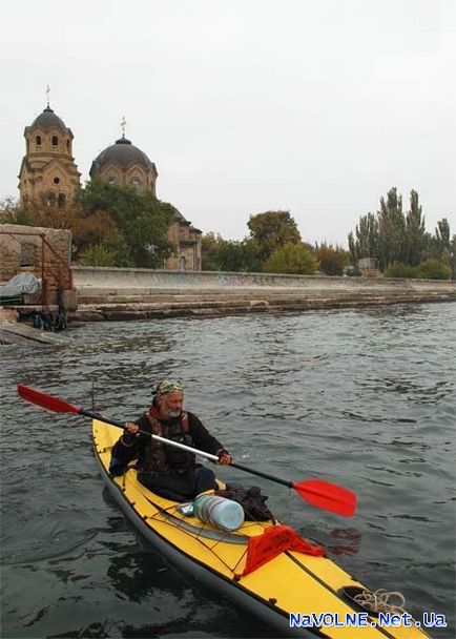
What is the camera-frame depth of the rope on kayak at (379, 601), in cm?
341.4
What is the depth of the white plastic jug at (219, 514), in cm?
423.8
